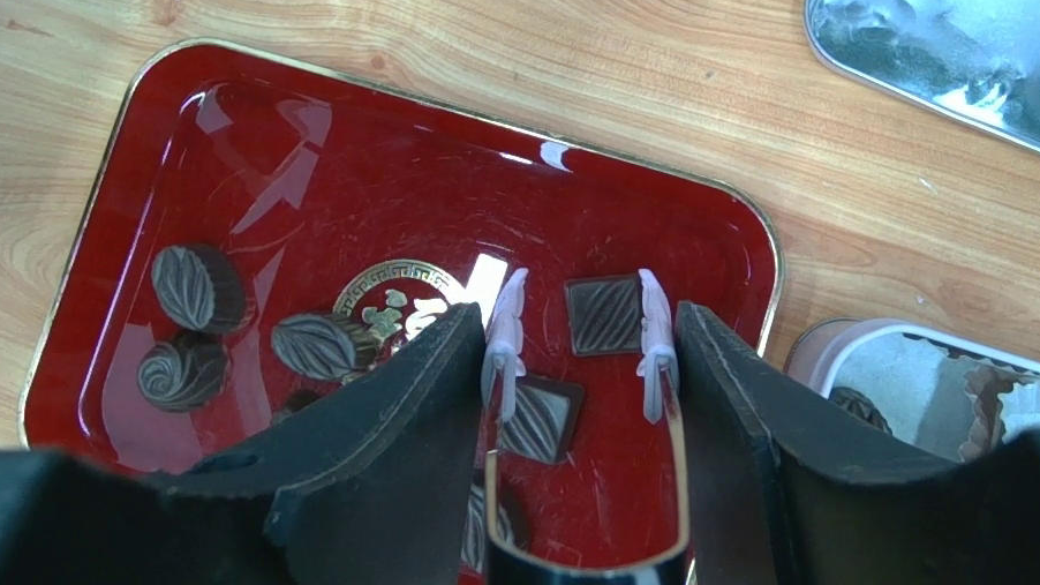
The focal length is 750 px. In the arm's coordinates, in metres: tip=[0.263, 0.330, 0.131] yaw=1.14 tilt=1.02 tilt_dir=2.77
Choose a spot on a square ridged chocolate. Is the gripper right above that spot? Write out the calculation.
Square ridged chocolate: pixel (604, 299)
Spot straight below the gripper: (606, 333)
Offset right in the picture: about -0.001 m
Offset up in the picture: about 0.011 m
Picture right, in the arm's axes = (cos(yaw), sin(yaw)) = (cos(1.14), sin(1.14)) = (0.418, 0.909)
Picture up, in the arm's axes = (-sin(yaw), cos(yaw)) = (-0.909, 0.418)
Move = offset right * picture right + offset up * picture up = -0.001 * (0.418, 0.909) + 0.011 * (-0.909, 0.418) = (-0.010, 0.004) m
Goal = tip + move = (0.263, 0.330) + (-0.010, 0.004) = (0.253, 0.334) m
Distance to move = sqrt((-0.010)^2 + 0.004^2) = 0.011 m
Lined up (within 0.02 m)? 0.011 < 0.02, so yes
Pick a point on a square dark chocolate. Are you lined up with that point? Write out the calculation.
Square dark chocolate: pixel (537, 432)
Spot straight below the gripper: (606, 333)
Offset right in the picture: about -0.023 m
Offset up in the picture: about -0.032 m
Picture right, in the arm's axes = (cos(yaw), sin(yaw)) = (cos(1.14), sin(1.14)) = (0.418, 0.909)
Picture up, in the arm's axes = (-sin(yaw), cos(yaw)) = (-0.909, 0.418)
Move = offset right * picture right + offset up * picture up = -0.023 * (0.418, 0.909) + (-0.032) * (-0.909, 0.418) = (0.019, -0.034) m
Goal = tip + move = (0.263, 0.330) + (0.019, -0.034) = (0.282, 0.296) m
Distance to move = sqrt(0.019^2 + (-0.034)^2) = 0.039 m
Lined up (within 0.02 m)? 0.039 >= 0.02, so no
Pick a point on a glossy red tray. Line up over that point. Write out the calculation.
Glossy red tray: pixel (369, 195)
Spot straight below the gripper: (606, 333)
Offset right in the picture: about -0.087 m
Offset up in the picture: about 0.050 m
Picture right, in the arm's axes = (cos(yaw), sin(yaw)) = (cos(1.14), sin(1.14)) = (0.418, 0.909)
Picture up, in the arm's axes = (-sin(yaw), cos(yaw)) = (-0.909, 0.418)
Move = offset right * picture right + offset up * picture up = -0.087 * (0.418, 0.909) + 0.050 * (-0.909, 0.418) = (-0.082, -0.058) m
Goal = tip + move = (0.263, 0.330) + (-0.082, -0.058) = (0.181, 0.272) m
Distance to move = sqrt((-0.082)^2 + (-0.058)^2) = 0.100 m
Already lined up (within 0.02 m)? 0.100 >= 0.02, so no
